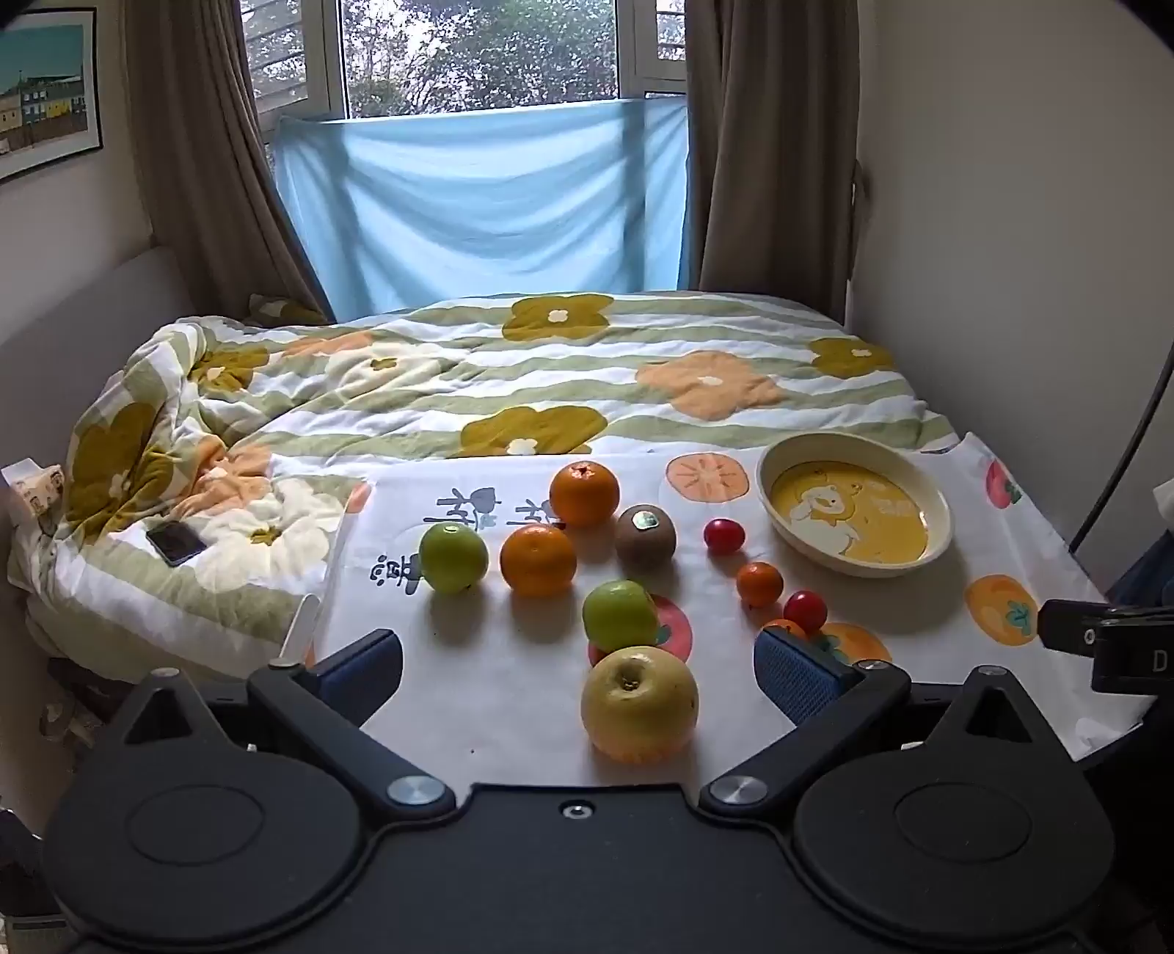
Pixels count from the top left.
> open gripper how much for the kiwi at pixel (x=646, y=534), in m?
My estimate is 0.049 m.
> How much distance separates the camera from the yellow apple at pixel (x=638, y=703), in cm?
Around 28.7 cm.
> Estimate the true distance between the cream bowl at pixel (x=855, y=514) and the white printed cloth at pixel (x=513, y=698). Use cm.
Close to 35.2 cm.
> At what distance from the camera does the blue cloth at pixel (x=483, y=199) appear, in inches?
58.9 in, roughly.
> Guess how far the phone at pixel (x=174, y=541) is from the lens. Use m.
Roughly 0.752 m from the viewpoint.
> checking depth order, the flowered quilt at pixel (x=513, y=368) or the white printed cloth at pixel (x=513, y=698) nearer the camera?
The white printed cloth sits closer.
